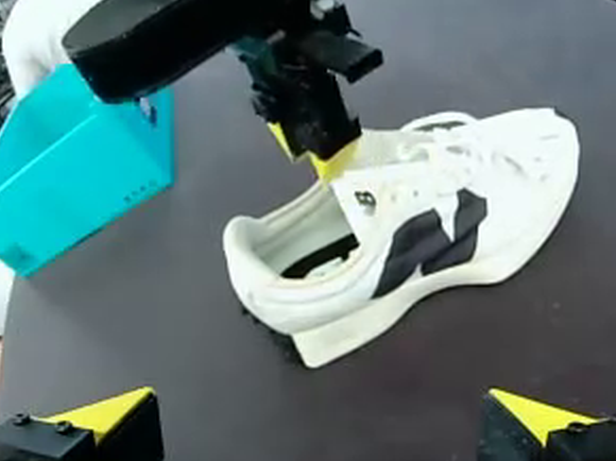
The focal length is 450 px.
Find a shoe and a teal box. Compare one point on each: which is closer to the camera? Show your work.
Shoe: pixel (447, 200), depth ≈ 28.3 cm
Teal box: pixel (75, 162), depth ≈ 48.1 cm
Compare the depths: 28.3 < 48.1
Closer: shoe
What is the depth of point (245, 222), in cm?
29.1
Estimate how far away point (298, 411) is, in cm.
31.6
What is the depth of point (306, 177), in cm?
46.6
